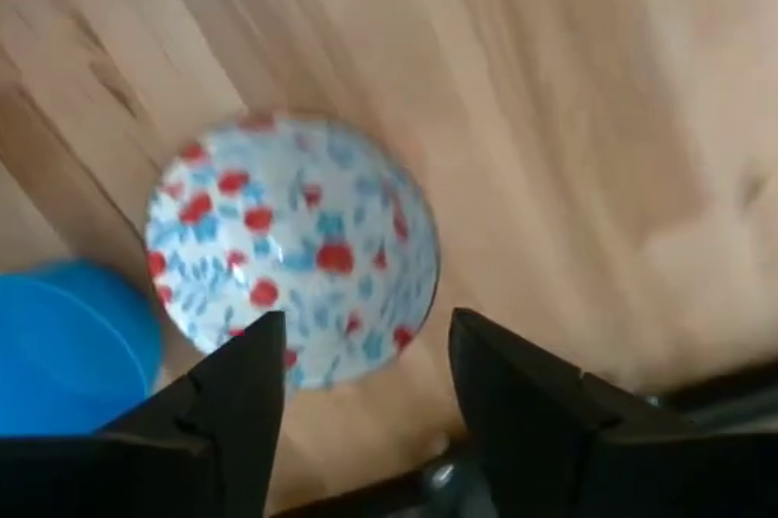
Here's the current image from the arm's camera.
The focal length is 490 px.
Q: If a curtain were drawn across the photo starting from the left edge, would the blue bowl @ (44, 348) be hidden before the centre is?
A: Yes
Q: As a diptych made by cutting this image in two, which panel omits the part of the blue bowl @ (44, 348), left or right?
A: Right
